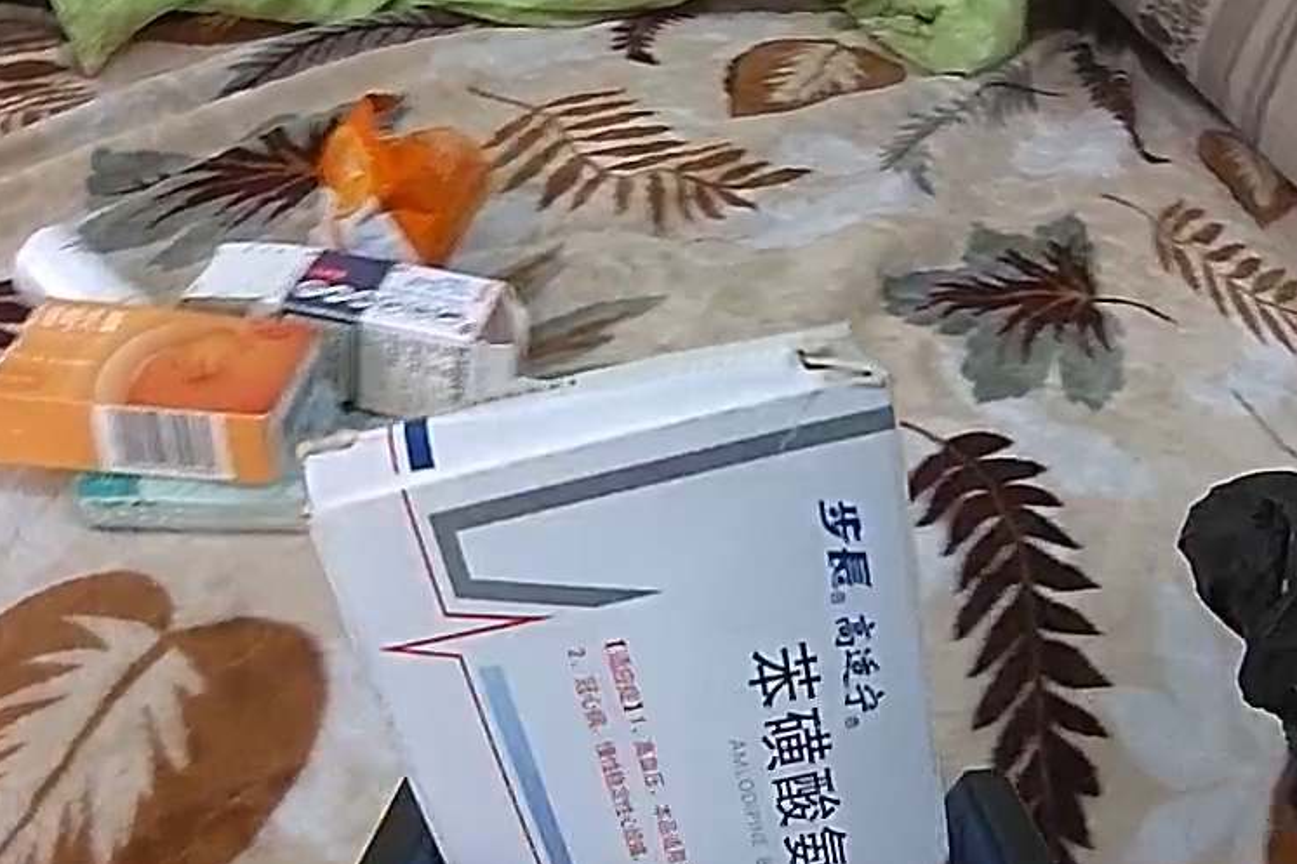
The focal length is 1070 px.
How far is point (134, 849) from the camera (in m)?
0.213
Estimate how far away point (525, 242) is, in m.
0.426
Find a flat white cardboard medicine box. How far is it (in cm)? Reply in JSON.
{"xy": [663, 751], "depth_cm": 9.4}
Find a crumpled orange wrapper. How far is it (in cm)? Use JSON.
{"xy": [402, 178], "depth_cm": 35.2}
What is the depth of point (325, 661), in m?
0.267
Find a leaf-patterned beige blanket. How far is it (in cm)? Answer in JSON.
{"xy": [54, 751], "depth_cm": 22.5}
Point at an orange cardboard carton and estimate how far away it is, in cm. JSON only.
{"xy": [141, 404], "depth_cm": 26.7}
